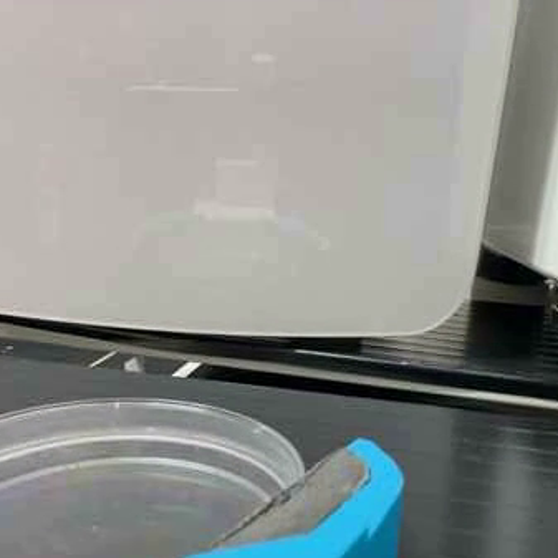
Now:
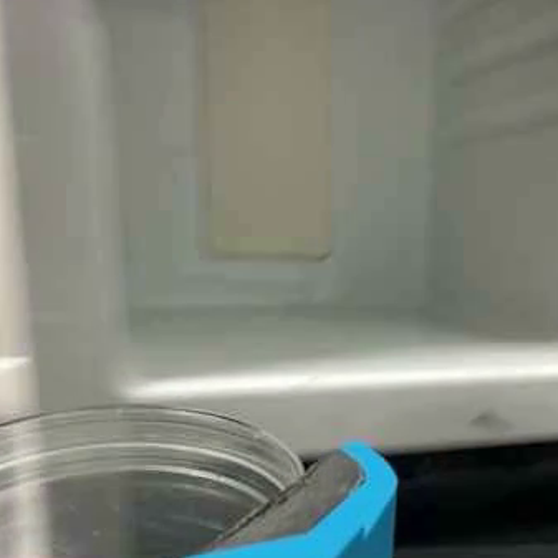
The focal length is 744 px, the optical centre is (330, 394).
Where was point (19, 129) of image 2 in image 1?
out of view
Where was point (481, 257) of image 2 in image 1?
out of view
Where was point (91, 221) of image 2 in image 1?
out of view
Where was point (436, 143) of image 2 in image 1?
out of view
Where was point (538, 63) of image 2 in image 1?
out of view
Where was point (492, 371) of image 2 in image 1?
out of view
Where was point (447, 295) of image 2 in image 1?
out of view
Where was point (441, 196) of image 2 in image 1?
out of view
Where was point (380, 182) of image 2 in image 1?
out of view
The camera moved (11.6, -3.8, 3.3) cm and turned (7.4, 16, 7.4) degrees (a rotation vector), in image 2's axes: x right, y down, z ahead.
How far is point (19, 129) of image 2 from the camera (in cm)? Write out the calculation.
Match in image 1: out of view, so can't triangulate
Estimated depth ≈ 26.1 cm
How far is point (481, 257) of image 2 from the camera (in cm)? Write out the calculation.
Match in image 1: out of view, so can't triangulate
Estimated depth ≈ 52.5 cm
